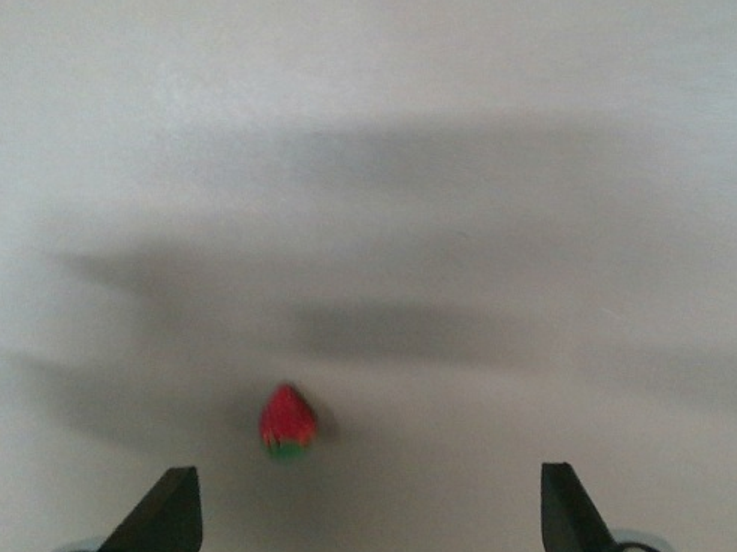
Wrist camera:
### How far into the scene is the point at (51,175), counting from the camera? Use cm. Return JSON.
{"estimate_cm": 37.5}

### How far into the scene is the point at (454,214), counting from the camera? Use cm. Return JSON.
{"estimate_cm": 28.0}

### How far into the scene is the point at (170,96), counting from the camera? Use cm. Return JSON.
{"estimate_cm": 32.6}

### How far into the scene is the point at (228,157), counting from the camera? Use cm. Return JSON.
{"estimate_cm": 32.0}

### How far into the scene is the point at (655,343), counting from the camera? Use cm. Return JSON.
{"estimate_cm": 25.7}

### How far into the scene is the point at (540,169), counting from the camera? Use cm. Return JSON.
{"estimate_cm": 25.9}

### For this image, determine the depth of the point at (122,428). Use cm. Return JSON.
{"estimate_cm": 40.7}

